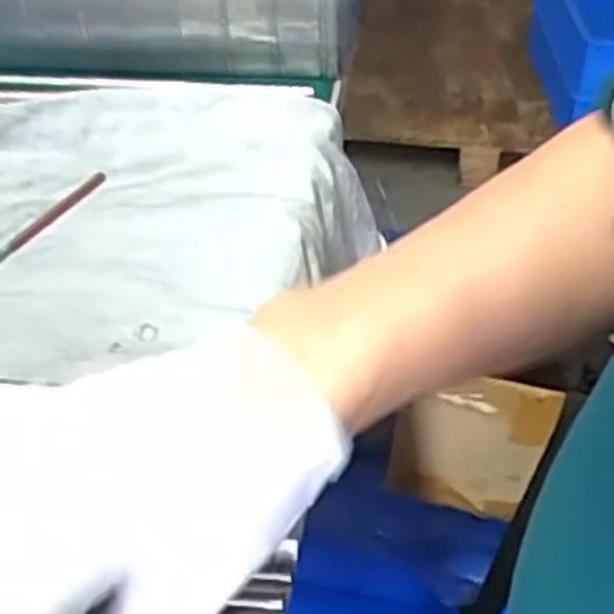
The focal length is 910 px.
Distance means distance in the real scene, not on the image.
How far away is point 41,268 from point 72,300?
0.031 m

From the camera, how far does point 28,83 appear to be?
53.5 centimetres

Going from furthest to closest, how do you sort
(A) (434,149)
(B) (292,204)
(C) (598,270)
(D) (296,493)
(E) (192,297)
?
(A) (434,149), (B) (292,204), (E) (192,297), (C) (598,270), (D) (296,493)

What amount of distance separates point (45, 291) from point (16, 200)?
7.5 cm

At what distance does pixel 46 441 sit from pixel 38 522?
0.025 meters

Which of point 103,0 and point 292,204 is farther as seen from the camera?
point 103,0

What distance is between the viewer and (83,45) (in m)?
0.552

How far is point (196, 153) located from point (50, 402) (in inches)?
8.74

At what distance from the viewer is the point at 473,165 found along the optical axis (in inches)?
65.80

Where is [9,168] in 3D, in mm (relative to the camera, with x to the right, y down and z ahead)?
(-153, -71, 466)

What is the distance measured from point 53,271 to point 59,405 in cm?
16.3

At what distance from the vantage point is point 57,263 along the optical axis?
42.3 cm

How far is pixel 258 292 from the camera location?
40.5 centimetres

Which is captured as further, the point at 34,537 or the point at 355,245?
the point at 355,245

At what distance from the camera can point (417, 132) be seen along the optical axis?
164.5 cm

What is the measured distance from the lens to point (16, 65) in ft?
1.864

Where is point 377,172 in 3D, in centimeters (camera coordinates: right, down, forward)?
(13.7, -25.8, 174.0)

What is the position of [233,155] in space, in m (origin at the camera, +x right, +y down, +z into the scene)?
(-0.038, -0.077, 0.462)

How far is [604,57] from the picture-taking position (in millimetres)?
1551

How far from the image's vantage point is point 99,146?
0.474 meters

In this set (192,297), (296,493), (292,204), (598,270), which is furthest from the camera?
(292,204)

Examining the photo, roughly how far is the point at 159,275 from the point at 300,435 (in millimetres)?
174

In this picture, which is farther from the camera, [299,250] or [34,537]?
[299,250]
